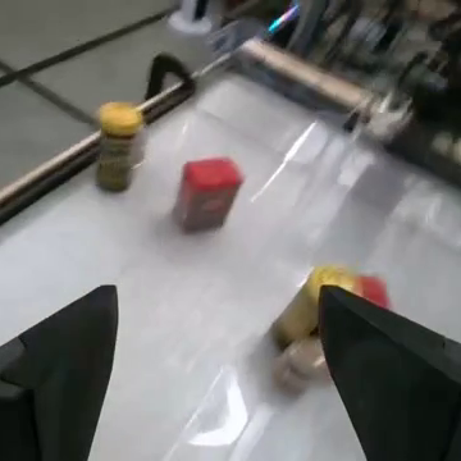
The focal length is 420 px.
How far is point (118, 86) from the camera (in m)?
2.29
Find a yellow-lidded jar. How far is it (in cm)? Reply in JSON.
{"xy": [297, 322], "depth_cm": 40.2}
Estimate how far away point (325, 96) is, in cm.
80.5
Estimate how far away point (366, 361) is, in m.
0.08
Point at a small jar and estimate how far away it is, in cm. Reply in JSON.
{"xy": [121, 115], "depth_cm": 47.1}
